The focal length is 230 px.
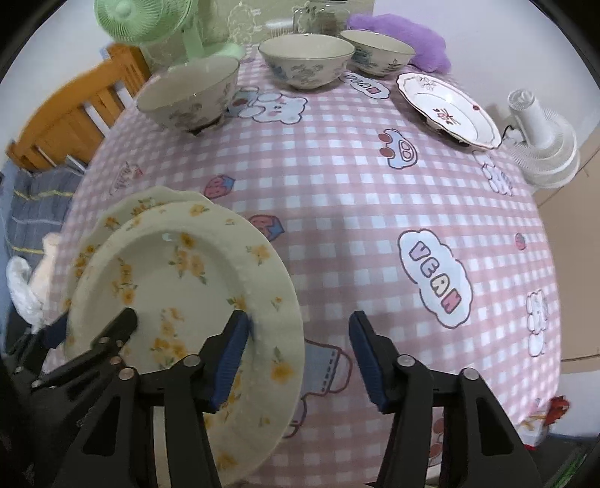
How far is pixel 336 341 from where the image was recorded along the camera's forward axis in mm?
159

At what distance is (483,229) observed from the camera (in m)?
0.19

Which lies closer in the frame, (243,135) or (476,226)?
(476,226)

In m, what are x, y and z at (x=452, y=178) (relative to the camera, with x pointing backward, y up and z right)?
(-0.209, 0.090, 0.176)

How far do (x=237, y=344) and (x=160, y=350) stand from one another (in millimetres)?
77

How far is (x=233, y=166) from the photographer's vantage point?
214 millimetres

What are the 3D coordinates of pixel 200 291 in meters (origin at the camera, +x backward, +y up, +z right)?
(-0.132, -0.021, -0.060)

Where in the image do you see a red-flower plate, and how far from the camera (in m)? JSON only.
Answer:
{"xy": [450, 108], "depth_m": 0.251}

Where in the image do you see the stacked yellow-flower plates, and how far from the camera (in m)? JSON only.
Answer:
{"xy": [179, 285], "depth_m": 0.135}

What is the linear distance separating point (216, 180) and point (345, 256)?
0.464ft

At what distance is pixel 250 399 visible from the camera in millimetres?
100

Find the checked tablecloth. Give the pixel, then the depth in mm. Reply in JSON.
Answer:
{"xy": [336, 188], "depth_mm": 202}

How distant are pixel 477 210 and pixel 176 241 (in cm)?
28.4

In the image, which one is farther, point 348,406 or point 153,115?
point 153,115

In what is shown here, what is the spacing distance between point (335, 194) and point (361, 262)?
0.07 meters

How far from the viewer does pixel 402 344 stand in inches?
6.17

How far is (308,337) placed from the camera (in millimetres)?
161

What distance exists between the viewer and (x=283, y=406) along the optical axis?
0.316 feet

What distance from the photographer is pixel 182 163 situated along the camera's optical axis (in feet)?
0.72

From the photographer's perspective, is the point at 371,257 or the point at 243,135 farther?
the point at 243,135
